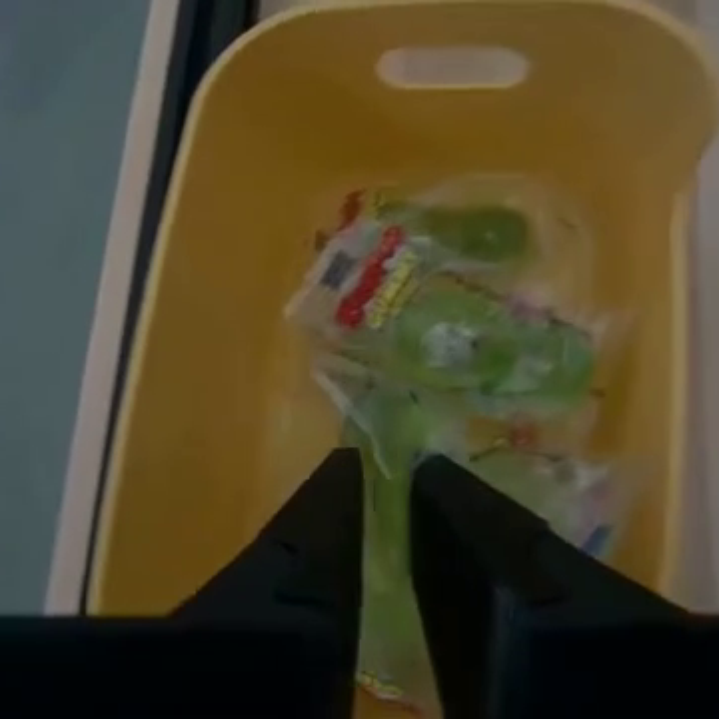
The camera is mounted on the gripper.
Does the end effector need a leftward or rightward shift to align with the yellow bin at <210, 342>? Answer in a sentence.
From the hand's current position, the yellow bin at <210, 342> is to the left.
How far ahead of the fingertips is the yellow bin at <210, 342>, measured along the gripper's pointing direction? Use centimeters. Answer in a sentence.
The remaining forward travel before the fingers are even with the yellow bin at <210, 342> is 4.4 centimetres.
